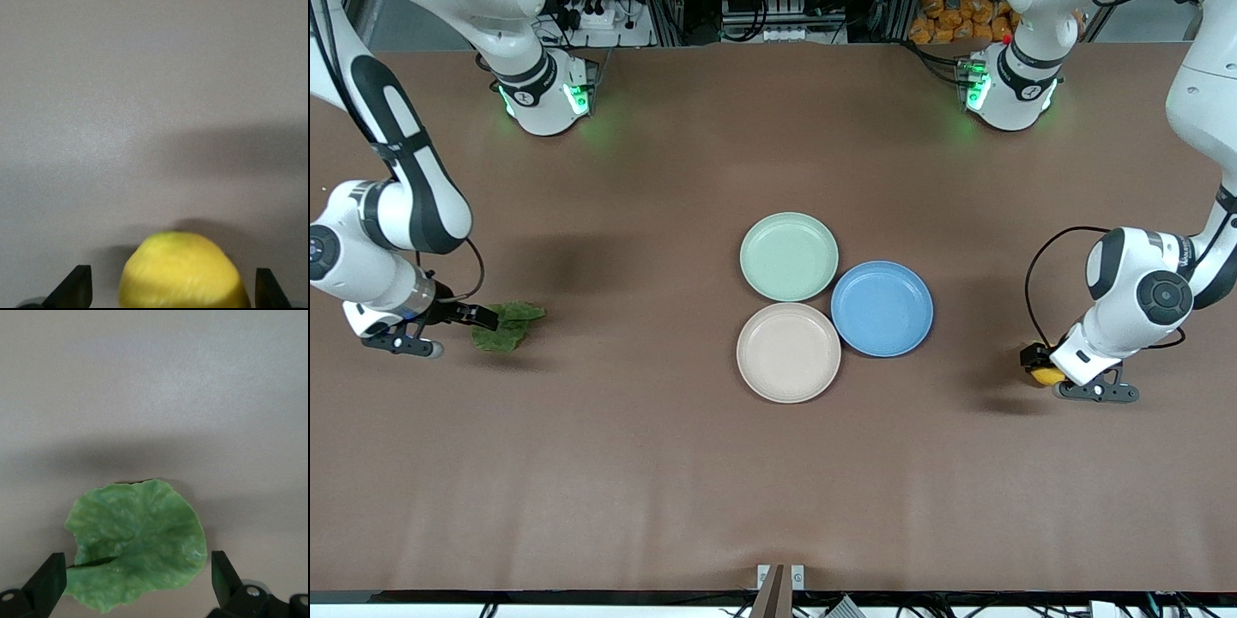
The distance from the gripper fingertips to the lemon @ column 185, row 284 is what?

41 millimetres.

